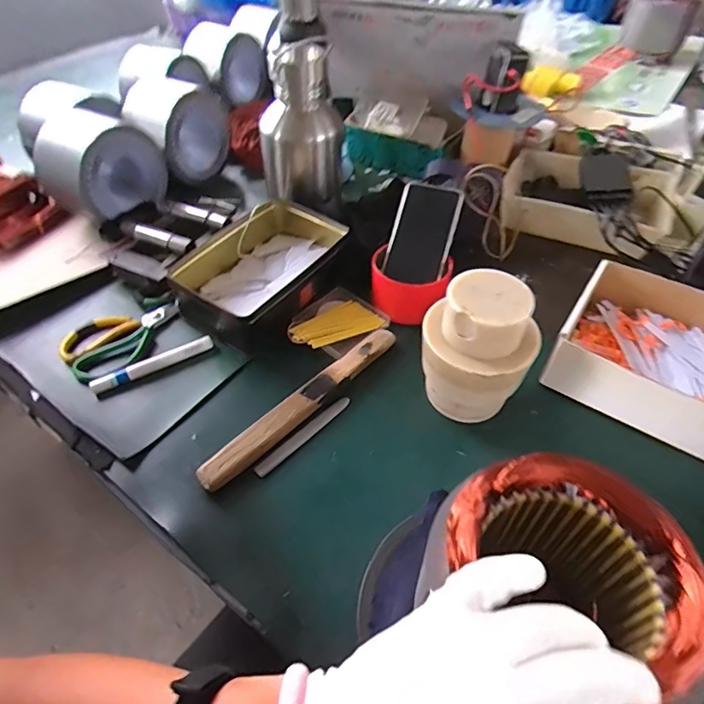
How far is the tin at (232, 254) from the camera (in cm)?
63.9
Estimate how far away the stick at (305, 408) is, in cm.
52.2
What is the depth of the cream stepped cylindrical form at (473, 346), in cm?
49.1
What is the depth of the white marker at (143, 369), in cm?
56.9
